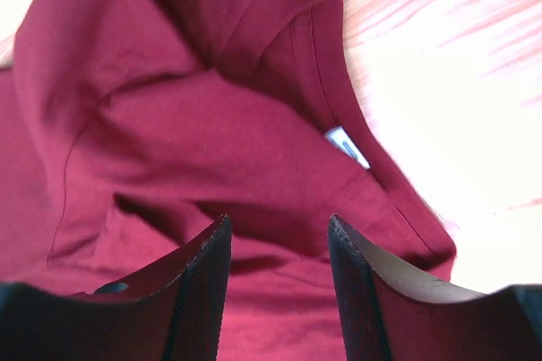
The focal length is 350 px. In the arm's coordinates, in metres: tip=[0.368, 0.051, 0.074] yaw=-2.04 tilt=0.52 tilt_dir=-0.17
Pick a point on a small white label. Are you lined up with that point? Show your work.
Small white label: pixel (337, 136)
Where the gripper would land: (296, 181)
Gap right in the image ≈ 0.021 m
Gap up in the image ≈ 0.029 m
Image right, in the arm's axes = (cos(yaw), sin(yaw)) = (cos(-2.04), sin(-2.04)) = (-0.452, -0.892)
Image up, in the arm's axes = (-sin(yaw), cos(yaw)) = (0.892, -0.452)
Move = gap right × image right + gap up × image up = 0.021 × (-0.452, -0.892) + 0.029 × (0.892, -0.452) = (0.016, -0.032) m
New position = tip + move = (0.368, 0.051) + (0.016, -0.032) = (0.384, 0.019) m
Distance to move = √(0.016² + (-0.032)²) = 0.036 m
Lined up (within 0.02 m)? 0.036 ≥ 0.02, so no
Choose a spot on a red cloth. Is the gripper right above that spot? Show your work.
Red cloth: pixel (172, 95)
Where the gripper would land: (296, 181)
Gap right in the image ≈ -0.061 m
Gap up in the image ≈ 0.049 m
Image right, in the arm's axes = (cos(yaw), sin(yaw)) = (cos(-2.04), sin(-2.04)) = (-0.452, -0.892)
Image up, in the arm's axes = (-sin(yaw), cos(yaw)) = (0.892, -0.452)
Move = gap right × image right + gap up × image up = -0.061 × (-0.452, -0.892) + 0.049 × (0.892, -0.452) = (0.071, 0.032) m
New position = tip + move = (0.368, 0.051) + (0.071, 0.032) = (0.439, 0.083) m
Distance to move = √(0.071² + 0.032²) = 0.078 m
Lined up (within 0.02 m)? 0.078 ≥ 0.02, so no
